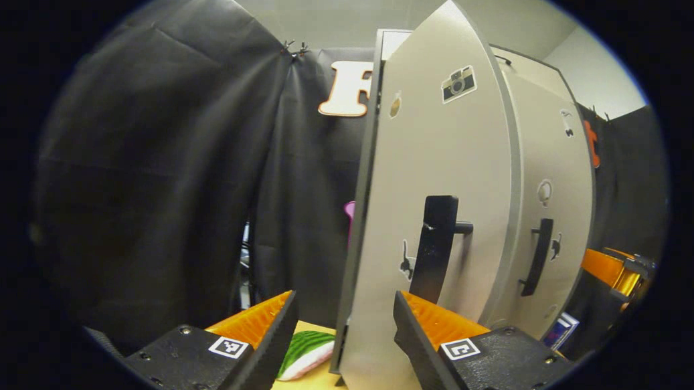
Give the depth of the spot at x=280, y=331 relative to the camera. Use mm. 87 millimeters
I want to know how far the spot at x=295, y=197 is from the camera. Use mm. 738 millimeters
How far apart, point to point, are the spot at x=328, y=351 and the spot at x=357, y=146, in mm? 746 millimeters
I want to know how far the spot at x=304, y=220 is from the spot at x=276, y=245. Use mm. 146 millimeters
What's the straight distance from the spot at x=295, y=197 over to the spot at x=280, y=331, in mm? 671 millimeters
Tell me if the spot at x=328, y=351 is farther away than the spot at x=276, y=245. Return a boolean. false
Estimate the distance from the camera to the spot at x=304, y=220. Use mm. 728 millimeters
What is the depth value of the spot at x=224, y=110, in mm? 492 millimeters
